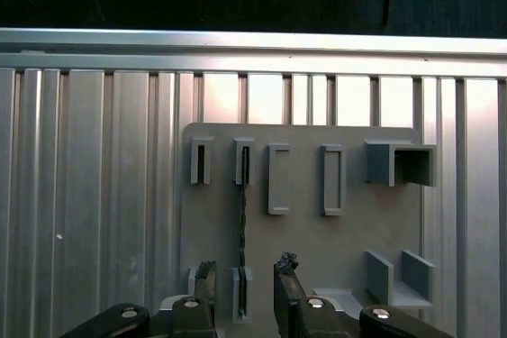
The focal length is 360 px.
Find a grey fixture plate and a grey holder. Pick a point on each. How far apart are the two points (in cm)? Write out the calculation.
Grey fixture plate: at (380, 223), depth ≈ 31.0 cm
Grey holder: at (406, 170), depth ≈ 30.8 cm
Offset across the image ≈ 5.1 cm
Depth offset = 31.0 − 30.8 = 0.2 cm
Straight-line distance = √(offset across the image² + depth offset²) = √(5.1² + 0.2²) = 5.1 cm
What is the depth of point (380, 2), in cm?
116.0
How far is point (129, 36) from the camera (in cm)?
31.6
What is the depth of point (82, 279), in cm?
30.8
